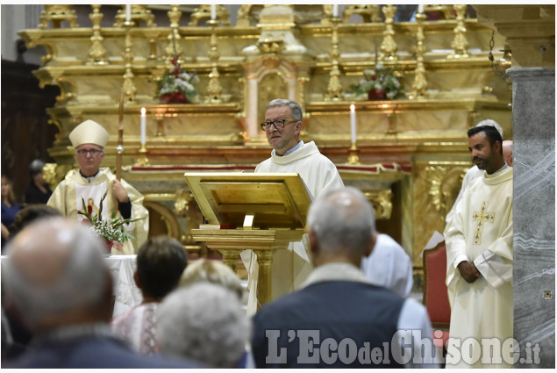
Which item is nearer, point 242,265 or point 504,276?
point 504,276

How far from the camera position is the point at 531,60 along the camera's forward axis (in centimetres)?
912

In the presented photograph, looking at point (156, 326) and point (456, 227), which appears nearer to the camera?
point (156, 326)

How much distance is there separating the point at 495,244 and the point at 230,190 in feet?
6.56

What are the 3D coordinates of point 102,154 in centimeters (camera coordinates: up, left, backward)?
(23, 124, -1270)

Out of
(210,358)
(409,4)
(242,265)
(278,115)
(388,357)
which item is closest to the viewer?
(210,358)

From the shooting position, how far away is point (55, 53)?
1905 cm

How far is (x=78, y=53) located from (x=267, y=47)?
2.68m

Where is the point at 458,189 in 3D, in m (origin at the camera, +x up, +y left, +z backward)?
(-0.02, -1.70, -17.11)

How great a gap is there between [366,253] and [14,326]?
1.78 metres

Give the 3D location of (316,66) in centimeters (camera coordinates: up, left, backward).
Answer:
(119, -37, -1797)

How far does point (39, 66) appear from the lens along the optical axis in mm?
22274

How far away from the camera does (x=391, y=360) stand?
5.01m

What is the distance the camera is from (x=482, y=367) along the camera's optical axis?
10697 mm

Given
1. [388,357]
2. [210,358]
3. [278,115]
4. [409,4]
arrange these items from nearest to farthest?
[210,358] < [388,357] < [278,115] < [409,4]

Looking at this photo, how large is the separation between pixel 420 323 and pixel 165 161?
1323cm

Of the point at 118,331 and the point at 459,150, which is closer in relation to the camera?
the point at 118,331

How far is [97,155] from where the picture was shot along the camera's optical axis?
12.6 meters

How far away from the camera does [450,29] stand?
59.1 ft

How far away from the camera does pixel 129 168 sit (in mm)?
16432

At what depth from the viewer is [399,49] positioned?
18.3 meters

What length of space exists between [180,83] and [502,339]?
26.8 ft

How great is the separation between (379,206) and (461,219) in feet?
17.7
